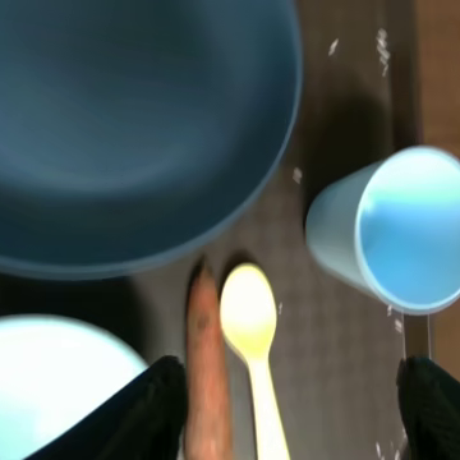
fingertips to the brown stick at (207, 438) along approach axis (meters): 0.078
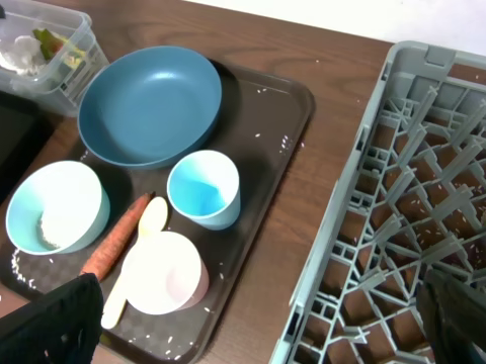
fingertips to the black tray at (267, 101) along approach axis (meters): 0.415
